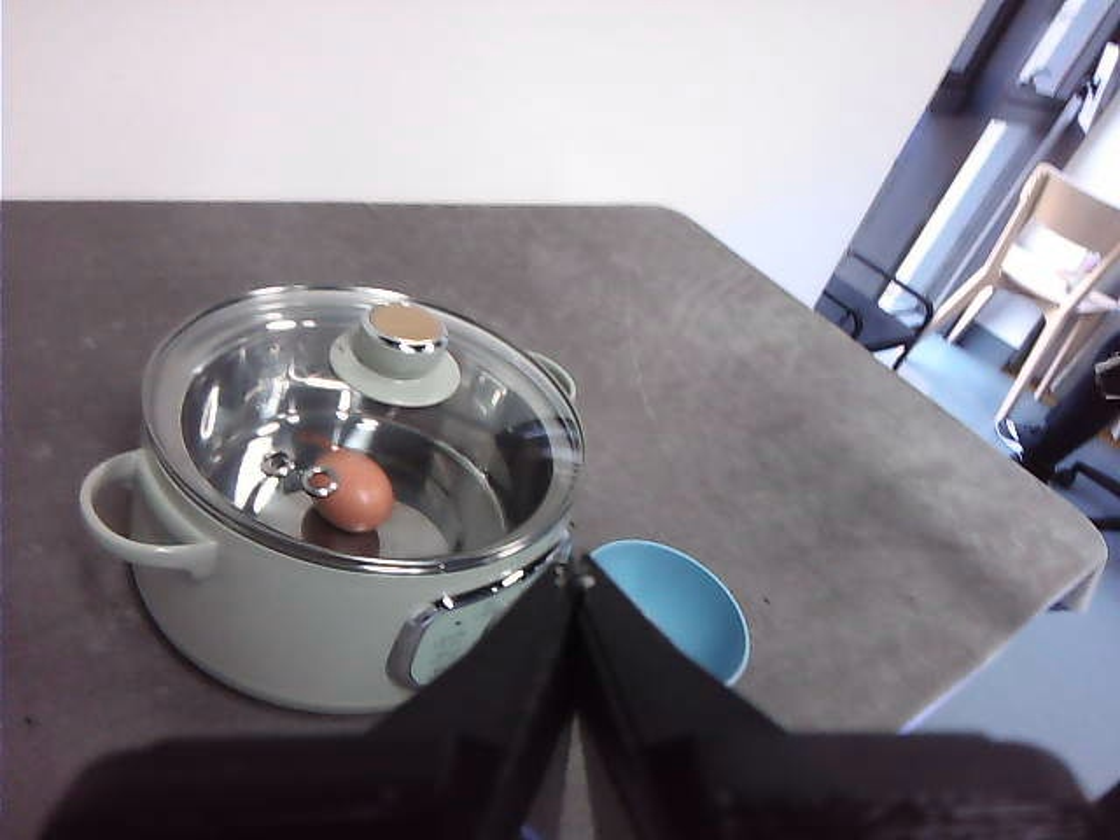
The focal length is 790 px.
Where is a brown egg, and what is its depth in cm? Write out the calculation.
Location: (359, 506)
Opposite edges: (354, 450), (354, 532)
Span in the image = 532 - 450 = 82 px
Actual span ~ 4.8 cm
Distance = focal length * actual span / span in the image = 790 * 4.8 / 82 = 46.2 cm
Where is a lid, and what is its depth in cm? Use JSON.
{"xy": [289, 385], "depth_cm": 49.6}
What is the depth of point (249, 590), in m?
0.364
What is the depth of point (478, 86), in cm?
93.3
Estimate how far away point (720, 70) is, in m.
1.139
